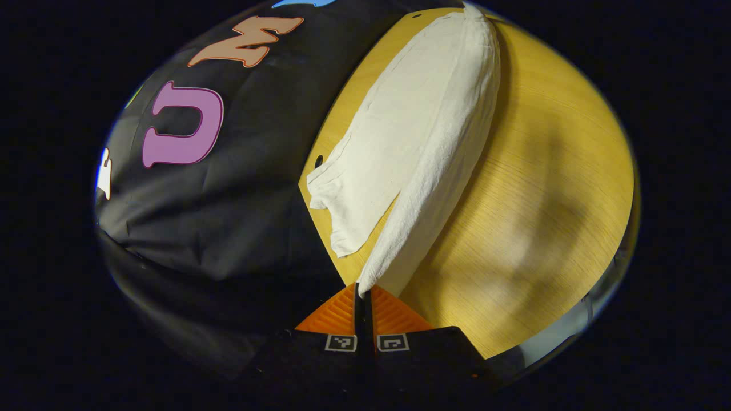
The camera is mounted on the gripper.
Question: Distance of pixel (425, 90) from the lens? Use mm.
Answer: 220mm

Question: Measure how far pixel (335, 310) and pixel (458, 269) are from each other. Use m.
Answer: 0.133m

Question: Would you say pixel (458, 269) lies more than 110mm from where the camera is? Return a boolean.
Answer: true

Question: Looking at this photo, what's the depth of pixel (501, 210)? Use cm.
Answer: 13.7cm

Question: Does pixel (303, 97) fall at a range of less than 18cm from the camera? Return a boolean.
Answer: false

